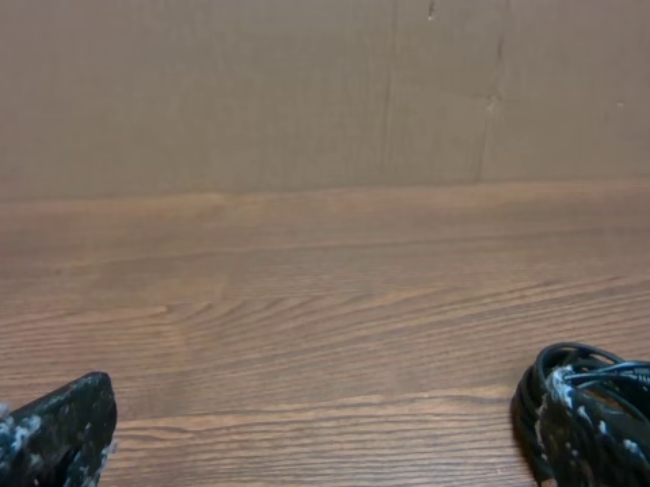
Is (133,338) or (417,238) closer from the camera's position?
(133,338)

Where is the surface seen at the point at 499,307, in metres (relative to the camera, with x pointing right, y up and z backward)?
(0.156, -0.058, -0.391)

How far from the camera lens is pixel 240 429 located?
0.931ft

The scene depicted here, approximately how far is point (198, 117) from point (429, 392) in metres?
0.442

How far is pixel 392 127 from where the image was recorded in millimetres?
600

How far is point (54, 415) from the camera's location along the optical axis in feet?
0.251

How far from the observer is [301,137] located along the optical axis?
0.594 metres

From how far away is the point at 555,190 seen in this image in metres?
0.622

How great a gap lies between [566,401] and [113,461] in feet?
0.882

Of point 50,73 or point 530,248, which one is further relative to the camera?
point 50,73

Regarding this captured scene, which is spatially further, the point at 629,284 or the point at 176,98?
the point at 176,98

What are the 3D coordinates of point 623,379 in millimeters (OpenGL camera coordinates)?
(197, -90, -283)

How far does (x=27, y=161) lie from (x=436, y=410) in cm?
58.0

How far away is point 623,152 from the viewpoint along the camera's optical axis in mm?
655

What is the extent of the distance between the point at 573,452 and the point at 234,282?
36.8cm

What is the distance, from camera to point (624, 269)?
0.443 m

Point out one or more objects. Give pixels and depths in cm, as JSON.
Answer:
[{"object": "brown cardboard wall", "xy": [305, 94], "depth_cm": 56.8}]

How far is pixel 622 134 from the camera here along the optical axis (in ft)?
2.104
